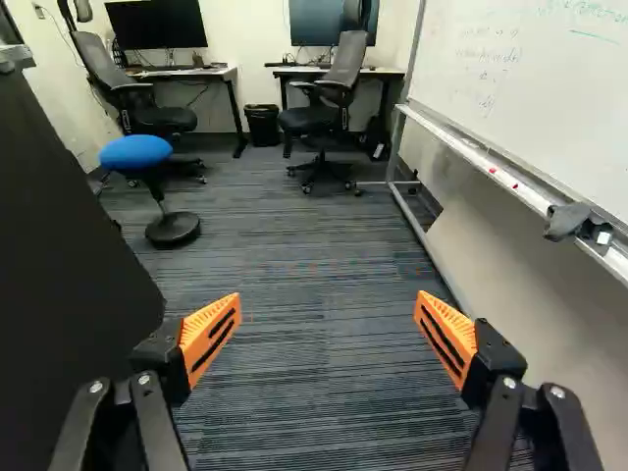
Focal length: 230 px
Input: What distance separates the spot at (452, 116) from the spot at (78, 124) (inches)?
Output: 111.2 in
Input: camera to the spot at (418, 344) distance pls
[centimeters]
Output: 100.3 cm
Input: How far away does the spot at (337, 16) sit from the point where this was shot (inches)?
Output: 79.8 in
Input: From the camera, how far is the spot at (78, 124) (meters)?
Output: 1.908 m
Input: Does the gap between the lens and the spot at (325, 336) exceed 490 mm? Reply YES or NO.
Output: YES
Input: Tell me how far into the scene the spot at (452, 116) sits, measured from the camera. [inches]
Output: 40.9 in
